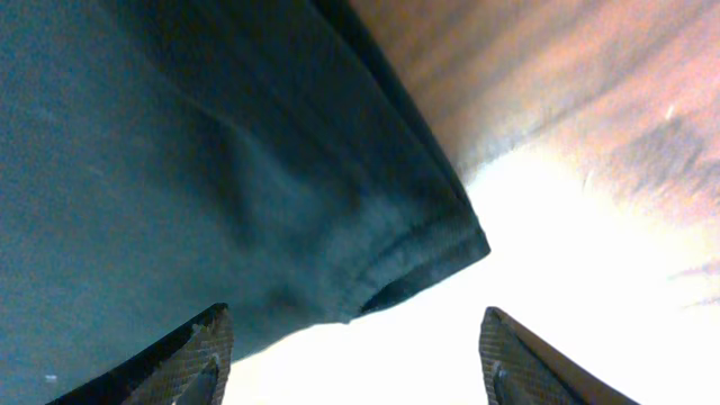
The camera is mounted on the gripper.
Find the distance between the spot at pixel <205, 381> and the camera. Approx. 3.2 in.
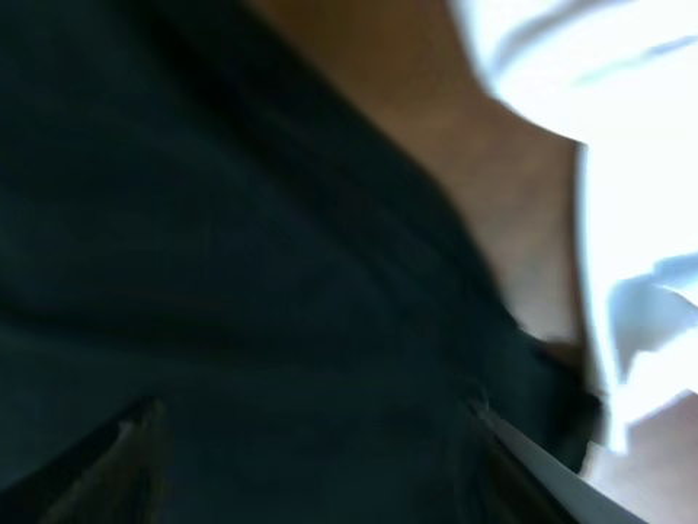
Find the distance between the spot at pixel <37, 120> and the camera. Approx. 7.4 in.
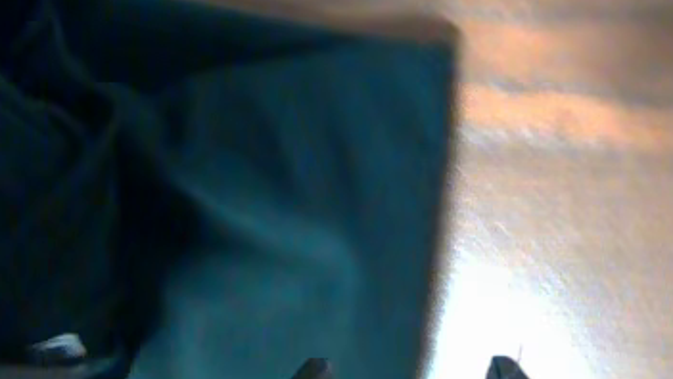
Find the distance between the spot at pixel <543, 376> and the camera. Approx. 8.4 in.
